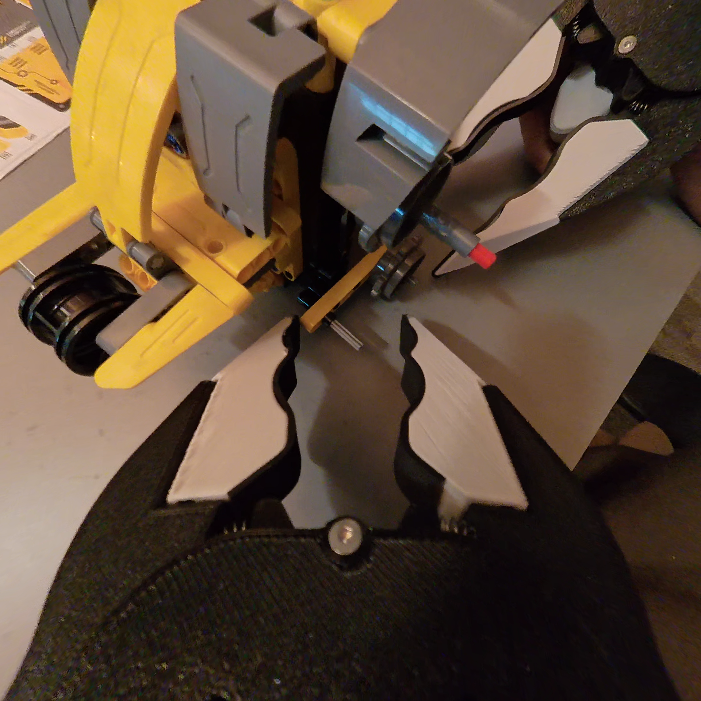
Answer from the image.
- What distance separates the black double wheel at pixel [72, 314] from the model at pixel [113, 117]? (Unit: centimetres)
- About 5.1 centimetres.
- Can you estimate how far the grey table at pixel [512, 360] is from the yellow beam at pixel [341, 294]? (Unit: centimetres)
- About 11.3 centimetres.
- Which is nearer in depth, the yellow beam at pixel [341, 294] or the black double wheel at pixel [72, 314]?
- The black double wheel.
- Estimate the distance from the camera to the grey table at pixel [512, 360]. (Unit: centimetres)
- About 17.9 centimetres.
- Between point [205, 399] and point [673, 458], what's closest to the camera?
- Point [205, 399].
- As seen in the photo, which lies farther from the camera: point [317, 480] or the model at pixel [113, 117]?
- Point [317, 480].
